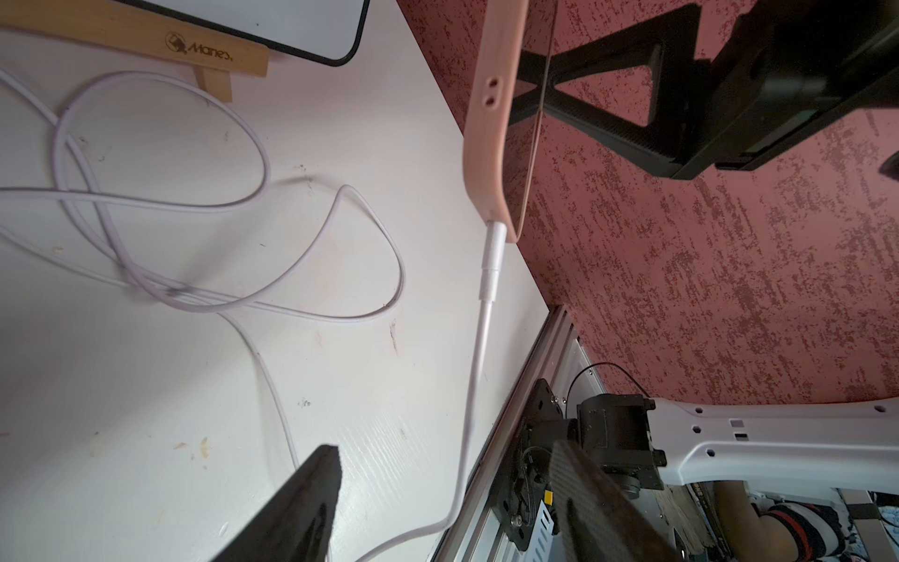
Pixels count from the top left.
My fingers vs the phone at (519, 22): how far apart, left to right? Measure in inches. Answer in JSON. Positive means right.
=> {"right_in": 0.7}
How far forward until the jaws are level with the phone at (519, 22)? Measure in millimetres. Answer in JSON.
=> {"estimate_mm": 35}
